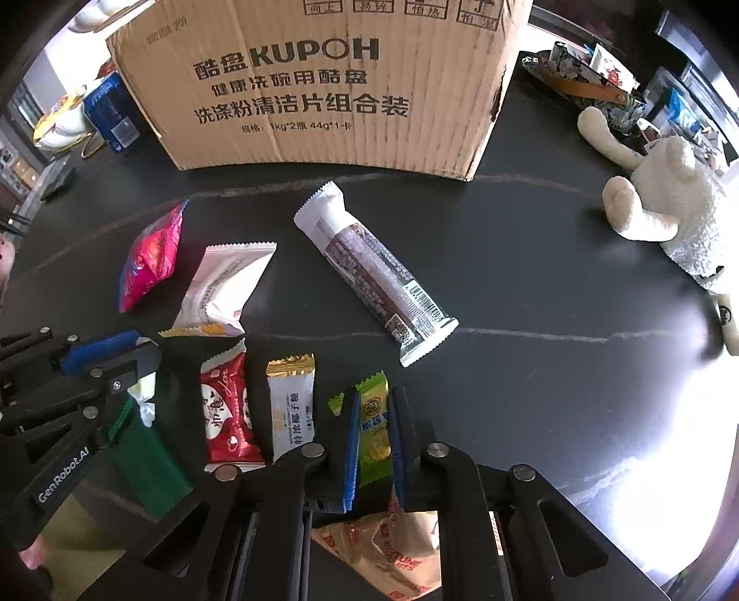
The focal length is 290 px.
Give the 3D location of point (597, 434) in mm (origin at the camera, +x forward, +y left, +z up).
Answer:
(126, -140, -73)

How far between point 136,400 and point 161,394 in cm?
1.8

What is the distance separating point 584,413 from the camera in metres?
0.130

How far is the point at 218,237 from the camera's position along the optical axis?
6.41 inches

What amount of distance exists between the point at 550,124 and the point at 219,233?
324 millimetres

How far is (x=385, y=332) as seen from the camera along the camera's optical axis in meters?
0.145

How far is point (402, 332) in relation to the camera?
0.132 metres

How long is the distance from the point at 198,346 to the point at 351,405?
105mm

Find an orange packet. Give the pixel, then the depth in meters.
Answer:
[388, 550], 0.085 meters

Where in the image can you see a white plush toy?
(670, 199)

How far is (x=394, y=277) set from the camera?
134mm

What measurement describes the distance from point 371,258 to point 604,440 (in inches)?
7.23

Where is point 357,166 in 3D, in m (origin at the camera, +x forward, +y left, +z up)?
(0.175, 0.012, 0.104)

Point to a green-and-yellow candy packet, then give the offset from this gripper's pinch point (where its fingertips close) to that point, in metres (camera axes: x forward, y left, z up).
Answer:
(375, 430), offset (-0.012, 0.000, -0.012)

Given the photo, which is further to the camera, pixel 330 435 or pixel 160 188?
pixel 160 188

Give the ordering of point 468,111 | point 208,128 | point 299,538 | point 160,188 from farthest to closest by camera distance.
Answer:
point 160,188 → point 208,128 → point 468,111 → point 299,538

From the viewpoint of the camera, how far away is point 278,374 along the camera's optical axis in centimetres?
13.4

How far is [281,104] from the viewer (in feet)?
0.392

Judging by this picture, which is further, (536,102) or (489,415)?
(536,102)

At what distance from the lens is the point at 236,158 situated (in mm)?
166
